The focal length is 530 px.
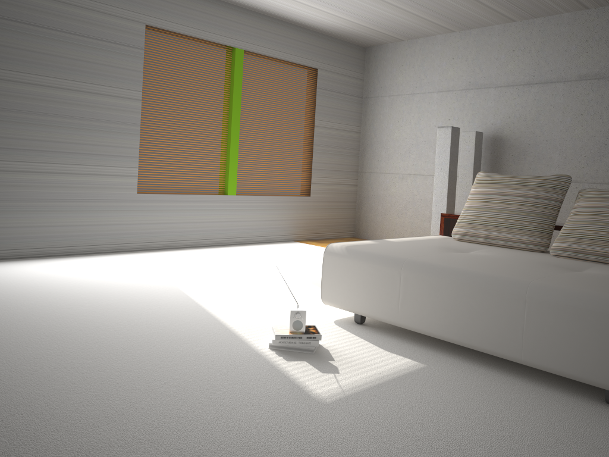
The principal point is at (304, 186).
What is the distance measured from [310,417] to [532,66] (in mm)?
5892

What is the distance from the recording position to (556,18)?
6.48 metres

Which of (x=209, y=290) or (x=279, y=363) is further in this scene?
(x=209, y=290)

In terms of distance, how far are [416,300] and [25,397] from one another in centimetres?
208

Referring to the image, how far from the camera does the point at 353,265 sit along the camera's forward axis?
3.52 metres

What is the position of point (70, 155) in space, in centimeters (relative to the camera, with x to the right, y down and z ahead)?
(-245, -32, 549)

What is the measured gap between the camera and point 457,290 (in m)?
2.97

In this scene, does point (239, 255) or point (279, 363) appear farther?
point (239, 255)

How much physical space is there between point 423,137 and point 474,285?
5162 millimetres

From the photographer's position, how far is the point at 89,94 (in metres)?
5.60

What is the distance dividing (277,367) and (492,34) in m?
5.93

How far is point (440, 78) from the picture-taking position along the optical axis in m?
7.63

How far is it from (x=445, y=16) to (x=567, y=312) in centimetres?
515

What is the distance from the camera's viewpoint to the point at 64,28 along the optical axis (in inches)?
212

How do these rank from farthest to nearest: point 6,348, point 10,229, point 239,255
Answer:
point 239,255, point 10,229, point 6,348

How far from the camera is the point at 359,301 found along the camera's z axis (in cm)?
348

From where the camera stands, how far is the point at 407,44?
807 cm

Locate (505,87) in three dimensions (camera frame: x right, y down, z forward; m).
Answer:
(2.65, -1.31, 6.94)

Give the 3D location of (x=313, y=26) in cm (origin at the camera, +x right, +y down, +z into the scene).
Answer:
(12, -232, 762)

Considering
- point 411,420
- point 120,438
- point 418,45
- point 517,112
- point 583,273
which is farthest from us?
point 418,45

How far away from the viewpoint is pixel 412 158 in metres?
7.96

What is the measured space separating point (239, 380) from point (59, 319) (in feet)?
4.83

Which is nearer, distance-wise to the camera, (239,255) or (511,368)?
(511,368)
